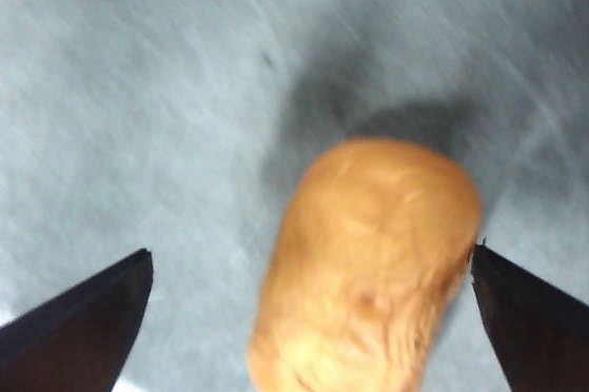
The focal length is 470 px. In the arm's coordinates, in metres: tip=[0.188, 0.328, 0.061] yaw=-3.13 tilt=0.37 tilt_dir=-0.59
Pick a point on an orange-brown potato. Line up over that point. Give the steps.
Orange-brown potato: pixel (366, 269)
Spot straight below the gripper: (315, 263)
Error right in the picture ≈ 0.015 m
Error up in the picture ≈ 0.005 m
Picture right, in the arm's axes = (cos(yaw), sin(yaw)) = (cos(-3.13), sin(-3.13)) = (-1.000, -0.012)
Picture up, in the arm's axes = (-sin(yaw), cos(yaw)) = (0.012, -1.000)
Move = error right * picture right + error up * picture up = 0.015 * (-1.000, -0.012) + 0.005 * (0.012, -1.000) = (-0.015, -0.005) m
Goal = tip + move = (0.188, 0.328) + (-0.015, -0.005) = (0.173, 0.323) m
Distance to move = sqrt((-0.015)^2 + (-0.005)^2) = 0.016 m
Lined up before the move (within 0.02 m)? 0.016 < 0.02, so yes
